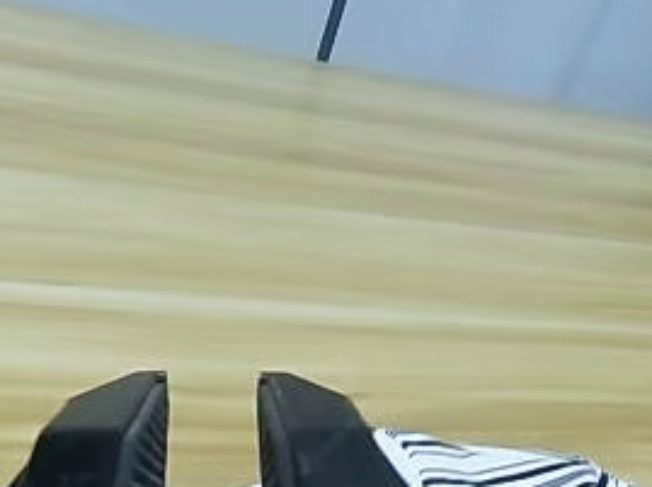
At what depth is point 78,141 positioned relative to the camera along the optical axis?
50.7cm

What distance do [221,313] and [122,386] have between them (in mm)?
283

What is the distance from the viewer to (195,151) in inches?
21.85

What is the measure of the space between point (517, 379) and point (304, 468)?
35.2cm

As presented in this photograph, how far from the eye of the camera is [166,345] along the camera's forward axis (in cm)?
32.9

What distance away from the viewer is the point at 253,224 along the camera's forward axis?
1.552ft

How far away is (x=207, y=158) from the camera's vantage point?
1.799 ft

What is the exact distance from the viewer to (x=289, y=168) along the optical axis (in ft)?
1.909

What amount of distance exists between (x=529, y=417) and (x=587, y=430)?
0.103ft

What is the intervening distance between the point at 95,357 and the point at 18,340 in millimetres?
34

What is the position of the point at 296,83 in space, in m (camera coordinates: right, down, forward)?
(-0.034, -0.171, 0.835)

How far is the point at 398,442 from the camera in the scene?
0.307m

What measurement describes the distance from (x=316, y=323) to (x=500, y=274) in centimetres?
17.7

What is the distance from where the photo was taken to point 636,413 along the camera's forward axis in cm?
40.7

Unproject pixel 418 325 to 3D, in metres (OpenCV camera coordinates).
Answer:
(0.051, 0.047, 0.419)

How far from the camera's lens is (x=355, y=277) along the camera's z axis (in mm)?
449

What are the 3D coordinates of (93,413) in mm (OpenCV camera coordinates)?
(-26, 19, 79)
